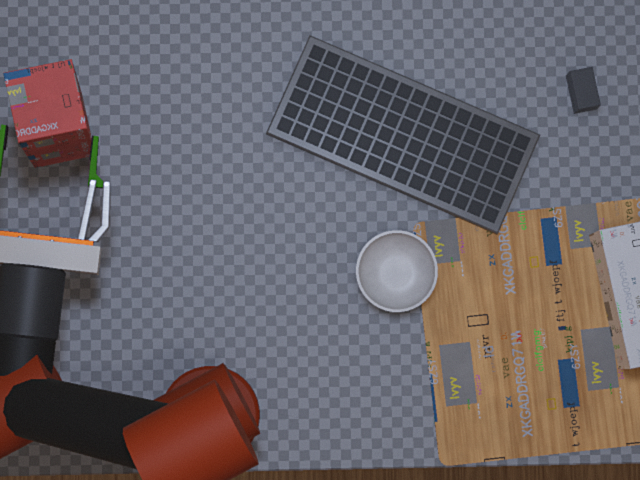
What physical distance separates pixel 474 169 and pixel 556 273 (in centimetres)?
15.8

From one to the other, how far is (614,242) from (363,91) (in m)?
0.344

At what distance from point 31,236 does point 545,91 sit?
2.090 ft

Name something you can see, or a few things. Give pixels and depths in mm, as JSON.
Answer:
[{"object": "box", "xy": [49, 113], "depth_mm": 1470}, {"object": "block", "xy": [583, 90], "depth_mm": 1705}]

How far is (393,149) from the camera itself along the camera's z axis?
1708mm

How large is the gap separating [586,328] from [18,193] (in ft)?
2.286

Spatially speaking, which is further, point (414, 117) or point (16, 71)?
point (414, 117)

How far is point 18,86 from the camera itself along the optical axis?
1.468 meters

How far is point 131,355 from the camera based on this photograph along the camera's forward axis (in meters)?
1.705

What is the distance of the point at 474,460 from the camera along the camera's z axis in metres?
1.693

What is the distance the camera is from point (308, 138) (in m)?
1.708

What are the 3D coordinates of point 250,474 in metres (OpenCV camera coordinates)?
(-0.127, 0.428, 2.620)

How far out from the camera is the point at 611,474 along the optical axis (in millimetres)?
2623

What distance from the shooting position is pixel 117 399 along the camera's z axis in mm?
1384

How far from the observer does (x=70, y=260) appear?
5.049 feet

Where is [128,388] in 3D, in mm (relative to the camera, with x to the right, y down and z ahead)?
(-227, 176, 1702)

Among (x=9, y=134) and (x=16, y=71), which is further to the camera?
(x=9, y=134)

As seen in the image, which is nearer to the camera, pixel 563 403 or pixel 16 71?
pixel 16 71
